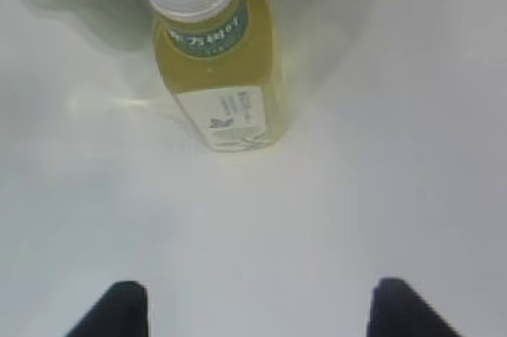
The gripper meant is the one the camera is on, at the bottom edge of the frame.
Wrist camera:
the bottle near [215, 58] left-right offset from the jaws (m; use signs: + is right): -0.017
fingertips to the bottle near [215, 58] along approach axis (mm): 227
